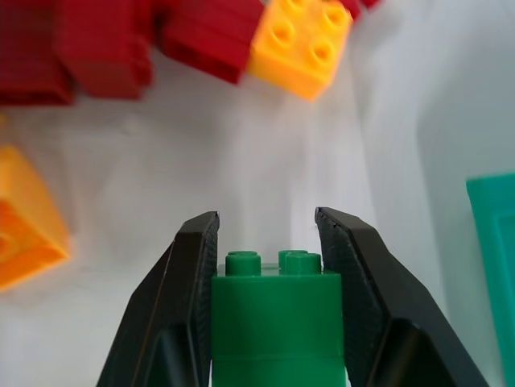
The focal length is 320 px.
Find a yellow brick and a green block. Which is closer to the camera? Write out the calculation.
Yellow brick: pixel (299, 40), depth: about 12.1 cm
Green block: pixel (278, 322), depth: about 7.4 cm
Compare the depths: 7.4 < 12.1
Answer: green block
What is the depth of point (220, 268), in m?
0.096
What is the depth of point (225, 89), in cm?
13.8
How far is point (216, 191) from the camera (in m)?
0.133
